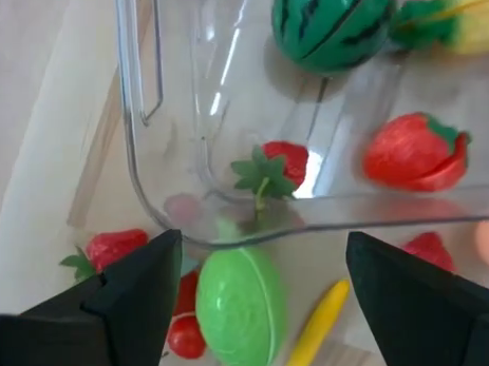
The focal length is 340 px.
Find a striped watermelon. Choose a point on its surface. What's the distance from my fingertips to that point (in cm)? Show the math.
Where the fingertips would meet: pixel (265, 245), depth ≈ 11.0 cm
Striped watermelon: pixel (331, 23), depth ≈ 15.9 cm
Ahead = object depth - fingertip depth = 15.9 - 11.0 = 4.9 cm
Right of the fingertips ≈ 3.5 cm
Down from the fingertips ≈ -9.5 cm
Total distance = sqrt(ahead^2 + right^2 + down^2) = sqrt(4.9^2 + 3.5^2 + (-9.5)^2) = 11.2 cm
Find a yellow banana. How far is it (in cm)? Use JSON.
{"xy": [317, 325], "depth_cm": 20.8}
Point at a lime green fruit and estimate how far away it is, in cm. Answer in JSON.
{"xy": [240, 308], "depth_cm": 17.5}
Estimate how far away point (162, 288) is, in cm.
8.6
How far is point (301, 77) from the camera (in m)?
0.218
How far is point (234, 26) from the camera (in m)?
0.219
